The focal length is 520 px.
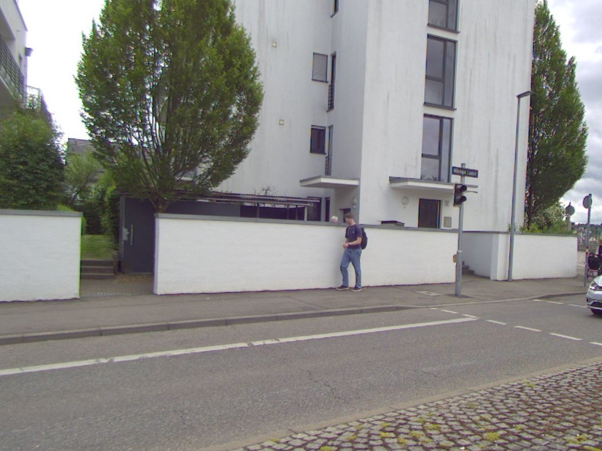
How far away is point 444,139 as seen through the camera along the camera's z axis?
22.4 metres

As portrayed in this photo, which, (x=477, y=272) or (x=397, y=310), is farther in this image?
(x=477, y=272)

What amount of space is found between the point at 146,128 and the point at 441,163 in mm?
13611

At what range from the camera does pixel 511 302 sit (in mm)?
11526

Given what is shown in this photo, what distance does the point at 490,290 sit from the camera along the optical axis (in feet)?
45.3

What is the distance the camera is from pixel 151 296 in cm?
1027

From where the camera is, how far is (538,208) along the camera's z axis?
2794 centimetres

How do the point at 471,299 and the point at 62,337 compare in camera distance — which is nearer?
the point at 62,337

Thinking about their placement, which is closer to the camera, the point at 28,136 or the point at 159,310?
the point at 159,310

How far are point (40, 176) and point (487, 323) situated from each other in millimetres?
9996

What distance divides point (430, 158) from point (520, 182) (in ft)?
13.1

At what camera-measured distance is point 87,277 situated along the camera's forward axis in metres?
12.6

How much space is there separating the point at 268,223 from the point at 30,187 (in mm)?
5311

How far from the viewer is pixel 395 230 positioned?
1471 centimetres

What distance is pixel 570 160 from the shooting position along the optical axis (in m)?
21.5

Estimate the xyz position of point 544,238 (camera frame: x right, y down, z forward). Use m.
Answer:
(9.04, 0.47, 18.67)

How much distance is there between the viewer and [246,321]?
881cm

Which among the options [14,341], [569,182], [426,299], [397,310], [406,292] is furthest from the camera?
[569,182]

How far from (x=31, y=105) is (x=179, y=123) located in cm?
365

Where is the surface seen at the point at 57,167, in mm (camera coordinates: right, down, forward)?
(-5626, -1294, 12519)

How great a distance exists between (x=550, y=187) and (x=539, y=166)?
3.90 ft

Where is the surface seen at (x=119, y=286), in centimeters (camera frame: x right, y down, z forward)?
(-381, 125, 1116)

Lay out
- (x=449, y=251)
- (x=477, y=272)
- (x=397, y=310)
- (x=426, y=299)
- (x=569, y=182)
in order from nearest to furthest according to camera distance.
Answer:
(x=397, y=310) < (x=426, y=299) < (x=449, y=251) < (x=477, y=272) < (x=569, y=182)
